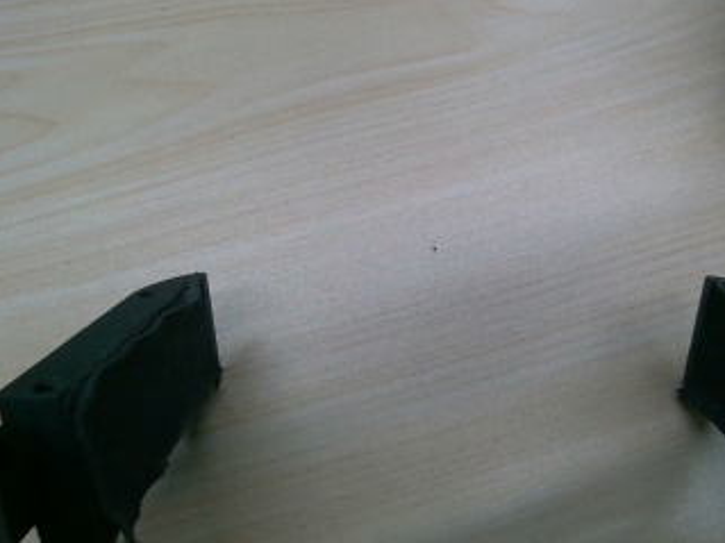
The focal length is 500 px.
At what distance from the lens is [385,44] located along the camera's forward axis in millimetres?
140

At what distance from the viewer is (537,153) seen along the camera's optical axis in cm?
11.9

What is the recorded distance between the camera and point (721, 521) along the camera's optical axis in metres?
0.084

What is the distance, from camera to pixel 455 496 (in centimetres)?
9.1

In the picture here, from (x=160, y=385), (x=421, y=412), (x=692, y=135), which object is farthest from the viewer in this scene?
(x=692, y=135)

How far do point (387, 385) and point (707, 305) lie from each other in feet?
0.196

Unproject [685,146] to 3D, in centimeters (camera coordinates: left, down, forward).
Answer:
(-8.1, -3.1, 11.7)

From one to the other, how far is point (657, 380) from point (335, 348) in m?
0.067

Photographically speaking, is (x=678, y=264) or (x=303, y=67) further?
(x=303, y=67)

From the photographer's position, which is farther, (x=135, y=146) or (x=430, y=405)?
(x=135, y=146)

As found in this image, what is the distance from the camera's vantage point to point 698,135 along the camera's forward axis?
11.8 centimetres

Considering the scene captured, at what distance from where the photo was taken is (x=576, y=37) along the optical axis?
0.137 meters

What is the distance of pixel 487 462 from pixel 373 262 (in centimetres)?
4.8

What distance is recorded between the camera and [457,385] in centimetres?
9.9

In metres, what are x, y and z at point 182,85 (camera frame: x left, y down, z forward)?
(0.048, -0.051, 0.138)

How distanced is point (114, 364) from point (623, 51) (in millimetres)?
145

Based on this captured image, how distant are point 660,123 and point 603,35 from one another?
35 millimetres

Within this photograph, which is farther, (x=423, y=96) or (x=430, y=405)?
(x=423, y=96)

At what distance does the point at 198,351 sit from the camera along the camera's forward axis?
3.29 inches

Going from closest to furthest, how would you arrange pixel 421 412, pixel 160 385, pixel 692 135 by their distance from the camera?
pixel 160 385
pixel 421 412
pixel 692 135

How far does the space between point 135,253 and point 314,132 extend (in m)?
0.051

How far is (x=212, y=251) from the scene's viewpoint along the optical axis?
11.6 centimetres

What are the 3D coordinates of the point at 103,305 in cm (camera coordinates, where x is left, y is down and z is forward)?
(5.7, 0.8, 11.5)
